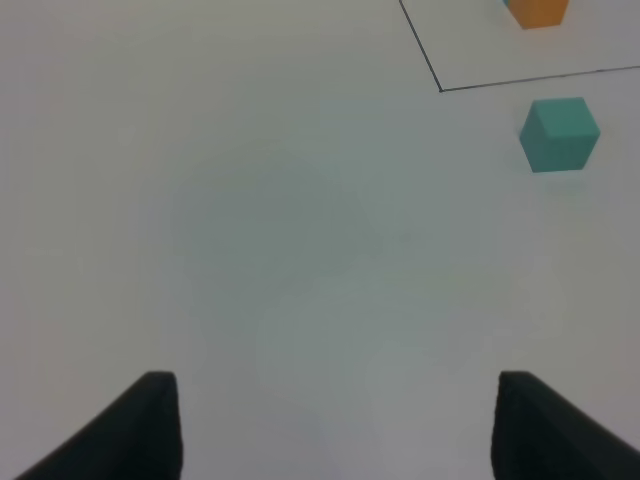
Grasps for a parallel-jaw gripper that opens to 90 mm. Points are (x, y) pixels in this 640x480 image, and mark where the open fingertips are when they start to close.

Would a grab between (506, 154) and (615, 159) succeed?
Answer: Yes

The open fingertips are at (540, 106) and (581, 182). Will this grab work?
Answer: Yes

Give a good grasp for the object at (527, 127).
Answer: [[501, 122], [605, 170]]

